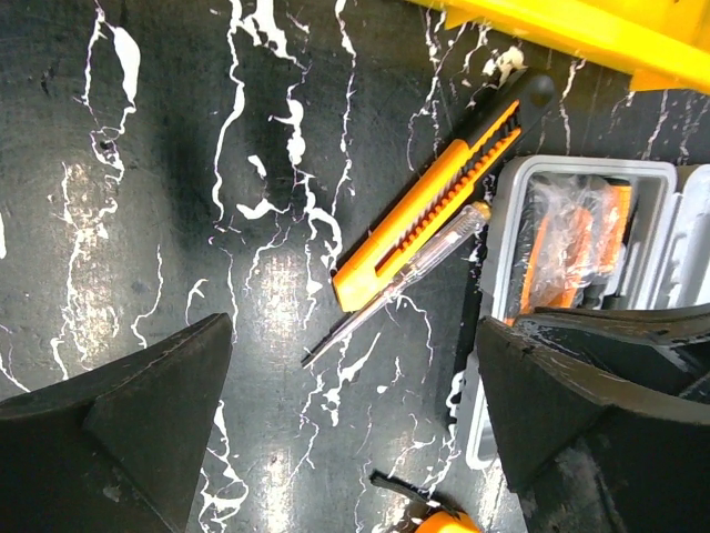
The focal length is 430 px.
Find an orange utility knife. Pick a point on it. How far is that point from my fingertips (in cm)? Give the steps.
Where the fingertips would meet: pixel (351, 326), depth ≈ 14.9 cm
Orange utility knife: pixel (501, 121), depth ≈ 21.7 cm
Forward = object depth − fingertip depth = 21.7 − 14.9 = 6.8 cm
Right of the fingertips ≈ 7.5 cm
Down from the fingertips ≈ -9.4 cm
Straight-line distance = √(forward² + right² + down²) = √(6.8² + 7.5² + (-9.4)²) = 13.8 cm
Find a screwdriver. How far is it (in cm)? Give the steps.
Pixel: (474, 215)
Edge pixels: (340, 341), (486, 204)
Size in the image = √((486 − 340)² + (341 − 204)²) = 200 px
Physical size ≈ 10.9 cm
Depth = focal length × physical size / size in the image = 430 × 10.9 / 200 = 23.4 cm
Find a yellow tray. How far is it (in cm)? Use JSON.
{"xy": [655, 41], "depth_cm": 18.5}
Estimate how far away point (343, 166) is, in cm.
21.3
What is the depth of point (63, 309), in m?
0.19
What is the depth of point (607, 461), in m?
0.07
